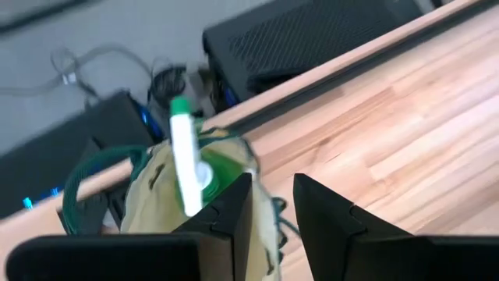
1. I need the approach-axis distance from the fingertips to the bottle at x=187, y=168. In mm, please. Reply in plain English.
Counting only the direction the gripper points, the bottle at x=187, y=168 is ahead of the jaw tips by 84 millimeters.
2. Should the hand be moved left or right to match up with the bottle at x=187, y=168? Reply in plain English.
The bottle at x=187, y=168 lies to the gripper's left.
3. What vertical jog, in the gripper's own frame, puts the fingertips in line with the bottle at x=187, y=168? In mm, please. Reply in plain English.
In the end effector's frame, the vertical correction needed to align with the bottle at x=187, y=168 is 32 millimeters down.
